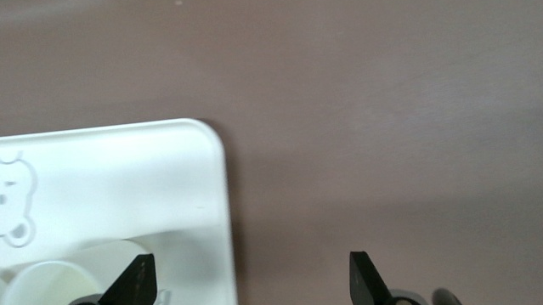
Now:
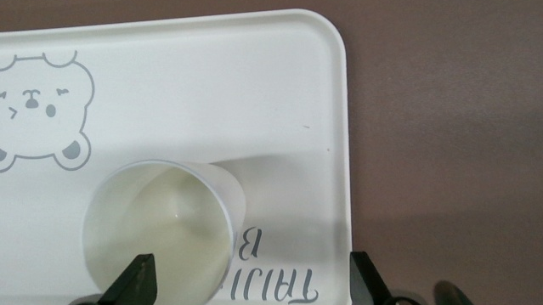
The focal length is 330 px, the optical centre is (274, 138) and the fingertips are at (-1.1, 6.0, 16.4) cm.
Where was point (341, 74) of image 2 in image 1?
[220, 167]
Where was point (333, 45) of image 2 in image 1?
[214, 144]
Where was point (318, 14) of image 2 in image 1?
[198, 122]
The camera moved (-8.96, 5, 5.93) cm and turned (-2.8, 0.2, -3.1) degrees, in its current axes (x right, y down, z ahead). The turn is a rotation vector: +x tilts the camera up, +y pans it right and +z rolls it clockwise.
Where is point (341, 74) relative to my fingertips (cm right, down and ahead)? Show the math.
Match in image 1: (220, 167)
Lens distortion: small
Corrected for the turn = (220, 167) rotated by (2.8, -0.2, 3.1) degrees = (218, 148)
Parallax in x = 218 - 341 = -123 px
Pixels from centre = 218 - 274 = -56 px
Depth = (focal length * move right - pixels from centre * move ahead) / parallax = (330 * (-8.96) - (-56) * 5.93) / (-123) = (-2956.8 - (-332.08)) / (-123) = -2624.72 / (-123) = 21.3 cm
Right of the camera = (x - centre x) * depth / focal length = (341 - 274) * 21.3 / 330 = 4.3 cm
Down from the camera = (y - centre y) * depth / focal length = (74 - 138) * 21.3 / 330 = -4.1 cm
From the fingertips = (right, down, depth) - fingertips = (4.3, -4.1, 21.3) - (-1.1, 6.0, 16.4) = (5.4, -10.1, 4.9) cm
If I closed now, would that point be between the fingertips? no
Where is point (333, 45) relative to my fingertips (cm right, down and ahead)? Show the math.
Match in image 1: (214, 144)
Lens distortion: small
Corrected for the turn = (214, 144) rotated by (2.8, -0.2, 3.1) degrees = (213, 125)
Parallax in x = 213 - 333 = -120 px
Pixels from centre = 213 - 274 = -61 px
Depth = (focal length * move right - pixels from centre * move ahead) / parallax = (330 * (-8.96) - (-61) * 5.93) / (-120) = (-2956.8 - (-361.73)) / (-120) = -2595.07 / (-120) = 21.6 cm
Right of the camera = (x - centre x) * depth / focal length = (333 - 274) * 21.6 / 330 = 3.9 cm
Down from the camera = (y - centre y) * depth / focal length = (45 - 138) * 21.6 / 330 = -6.1 cm
From the fingertips = (right, down, depth) - fingertips = (3.9, -6.1, 21.6) - (-1.1, 6.0, 16.4) = (5.0, -12.1, 5.2) cm
If I closed now, would that point be between the fingertips? no
